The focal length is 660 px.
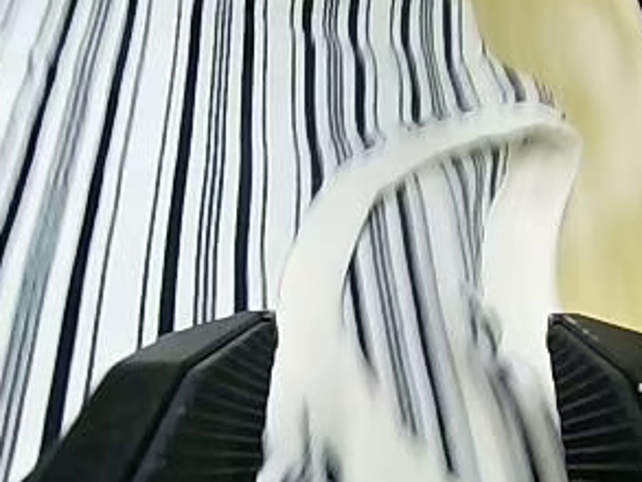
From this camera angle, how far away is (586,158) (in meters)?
0.231

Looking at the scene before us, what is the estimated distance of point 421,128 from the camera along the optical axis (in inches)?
8.49

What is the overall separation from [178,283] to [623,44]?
243 mm

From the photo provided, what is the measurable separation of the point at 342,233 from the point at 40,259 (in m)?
0.070

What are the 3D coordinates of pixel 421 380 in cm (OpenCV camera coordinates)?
(2.3, 3.3, 15.2)

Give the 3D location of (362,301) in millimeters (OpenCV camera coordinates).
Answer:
(10, 15, 165)

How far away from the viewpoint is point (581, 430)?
0.083 meters

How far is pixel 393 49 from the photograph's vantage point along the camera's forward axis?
243mm

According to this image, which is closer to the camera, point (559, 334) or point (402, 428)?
point (559, 334)

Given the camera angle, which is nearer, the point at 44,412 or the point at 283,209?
the point at 44,412

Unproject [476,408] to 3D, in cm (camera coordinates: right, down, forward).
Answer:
(3.6, 3.9, 14.8)

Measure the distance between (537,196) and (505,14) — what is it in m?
0.127

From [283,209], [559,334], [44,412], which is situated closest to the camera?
[559,334]

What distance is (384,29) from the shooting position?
0.249 m

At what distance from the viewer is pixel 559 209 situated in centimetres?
19.4

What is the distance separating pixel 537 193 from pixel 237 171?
0.088 m

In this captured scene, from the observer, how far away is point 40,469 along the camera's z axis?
0.064 meters

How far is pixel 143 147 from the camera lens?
18.7 cm

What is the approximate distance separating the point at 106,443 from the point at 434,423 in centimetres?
9.3

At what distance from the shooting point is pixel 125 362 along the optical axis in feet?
0.258

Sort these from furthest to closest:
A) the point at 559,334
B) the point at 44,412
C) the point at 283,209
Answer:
the point at 283,209 → the point at 44,412 → the point at 559,334

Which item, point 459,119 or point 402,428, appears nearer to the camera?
point 402,428

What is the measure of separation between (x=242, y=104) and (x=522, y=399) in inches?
4.74
